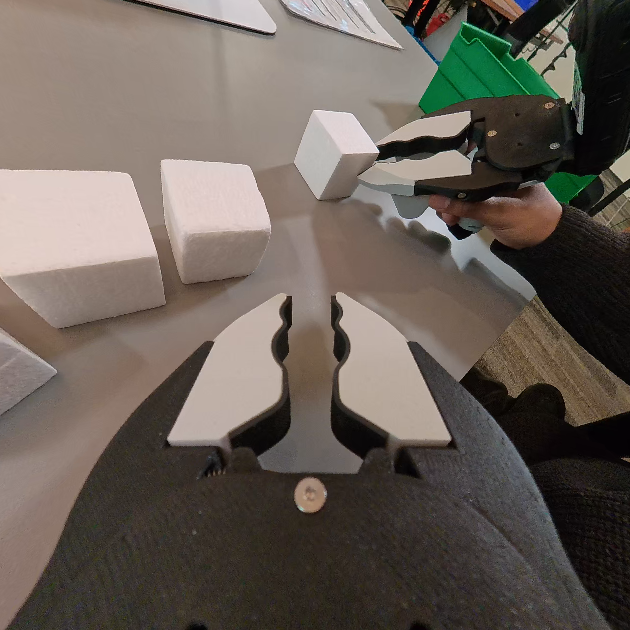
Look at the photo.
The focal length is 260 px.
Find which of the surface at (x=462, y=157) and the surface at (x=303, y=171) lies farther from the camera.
surface at (x=303, y=171)
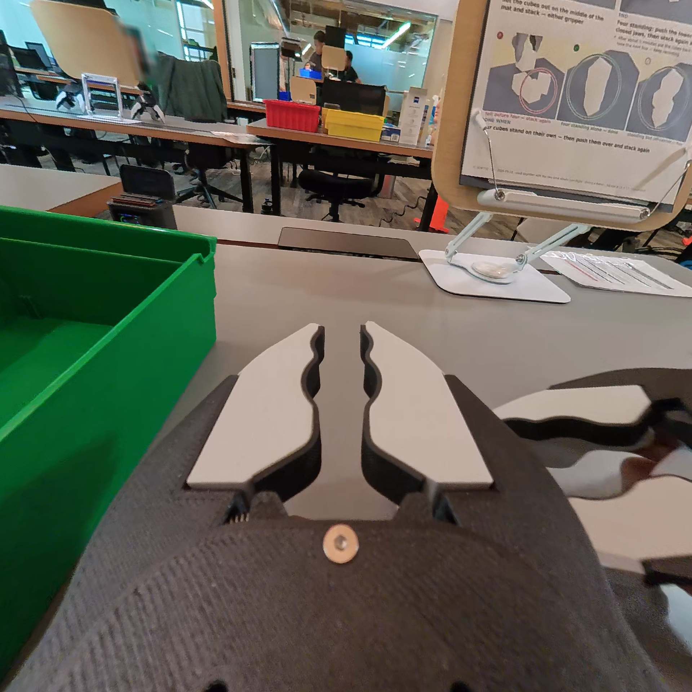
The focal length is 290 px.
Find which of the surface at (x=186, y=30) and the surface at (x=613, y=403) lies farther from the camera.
surface at (x=186, y=30)
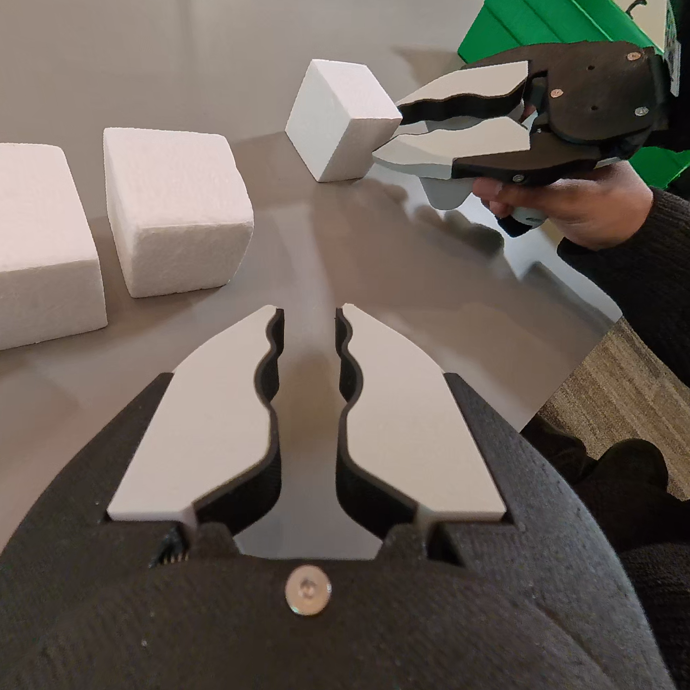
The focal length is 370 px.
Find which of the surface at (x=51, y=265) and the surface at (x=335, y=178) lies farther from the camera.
surface at (x=335, y=178)
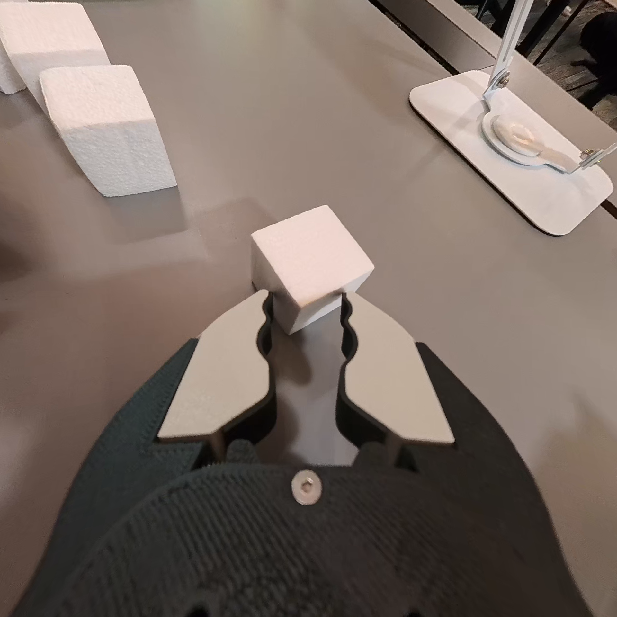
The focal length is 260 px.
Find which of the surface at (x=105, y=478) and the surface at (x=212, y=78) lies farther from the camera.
surface at (x=212, y=78)
